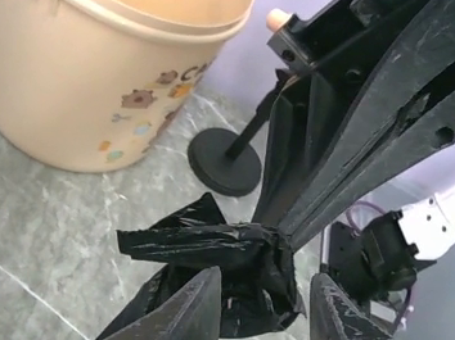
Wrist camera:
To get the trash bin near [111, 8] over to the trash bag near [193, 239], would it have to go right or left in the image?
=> right
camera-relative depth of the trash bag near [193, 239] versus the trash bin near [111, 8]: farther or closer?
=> closer
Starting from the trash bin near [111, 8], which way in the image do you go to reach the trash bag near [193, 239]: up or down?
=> down
